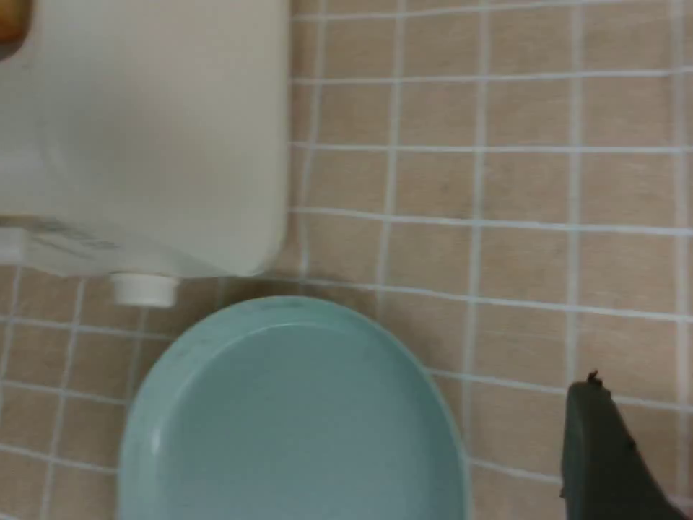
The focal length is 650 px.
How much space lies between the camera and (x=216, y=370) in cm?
36.9

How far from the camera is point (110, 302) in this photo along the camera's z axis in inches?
16.38

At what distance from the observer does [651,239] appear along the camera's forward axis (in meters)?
0.306

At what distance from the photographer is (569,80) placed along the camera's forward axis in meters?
0.339

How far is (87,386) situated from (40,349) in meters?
0.044

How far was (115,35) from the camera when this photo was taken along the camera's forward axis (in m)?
0.242

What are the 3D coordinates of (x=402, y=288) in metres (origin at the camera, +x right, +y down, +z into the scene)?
(0.030, 0.015, 0.347)

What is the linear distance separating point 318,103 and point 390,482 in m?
0.218

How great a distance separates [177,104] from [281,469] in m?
0.189

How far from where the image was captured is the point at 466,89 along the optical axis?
0.360 m

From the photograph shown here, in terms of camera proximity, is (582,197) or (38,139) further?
(582,197)

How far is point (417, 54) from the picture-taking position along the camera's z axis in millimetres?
376

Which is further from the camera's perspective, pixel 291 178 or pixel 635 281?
pixel 291 178

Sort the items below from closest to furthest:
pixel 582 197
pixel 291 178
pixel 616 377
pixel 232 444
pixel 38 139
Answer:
pixel 38 139 < pixel 616 377 < pixel 582 197 < pixel 232 444 < pixel 291 178

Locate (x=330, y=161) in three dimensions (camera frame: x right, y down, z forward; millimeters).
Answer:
(-9, -57, 381)

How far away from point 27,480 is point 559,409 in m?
0.318

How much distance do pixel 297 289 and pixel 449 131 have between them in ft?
0.400

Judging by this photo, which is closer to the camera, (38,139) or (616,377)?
(38,139)

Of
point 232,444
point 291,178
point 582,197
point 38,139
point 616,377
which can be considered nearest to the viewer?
point 38,139

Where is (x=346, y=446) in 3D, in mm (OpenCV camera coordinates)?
(0, 96, 335)

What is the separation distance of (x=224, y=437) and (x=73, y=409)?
0.360 feet

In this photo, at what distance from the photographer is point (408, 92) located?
0.373 meters

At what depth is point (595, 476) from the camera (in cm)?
8.3
